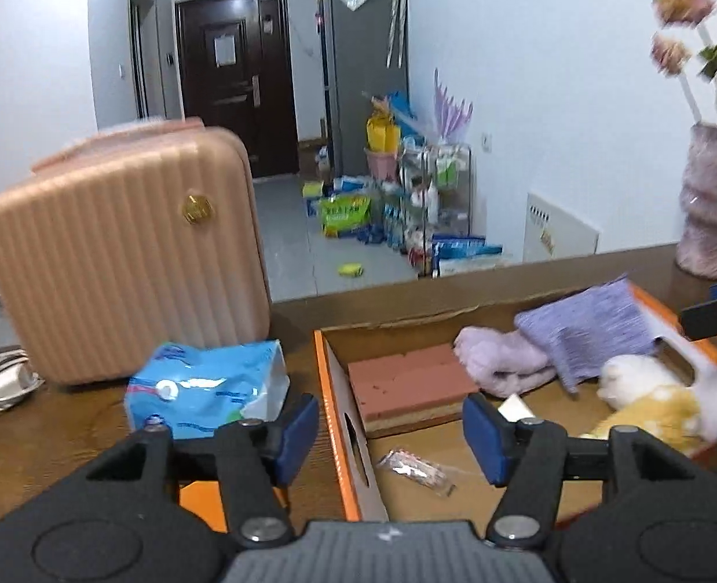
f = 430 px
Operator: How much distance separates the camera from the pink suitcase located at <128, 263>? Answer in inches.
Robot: 14.3 inches
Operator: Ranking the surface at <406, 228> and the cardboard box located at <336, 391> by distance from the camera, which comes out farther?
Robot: the surface at <406, 228>
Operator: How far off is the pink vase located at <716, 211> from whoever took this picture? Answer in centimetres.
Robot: 46.7 centimetres
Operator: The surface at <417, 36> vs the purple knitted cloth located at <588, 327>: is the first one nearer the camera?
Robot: no
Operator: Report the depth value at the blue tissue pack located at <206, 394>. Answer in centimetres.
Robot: 32.5 centimetres
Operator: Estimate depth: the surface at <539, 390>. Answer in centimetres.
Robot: 36.7 centimetres
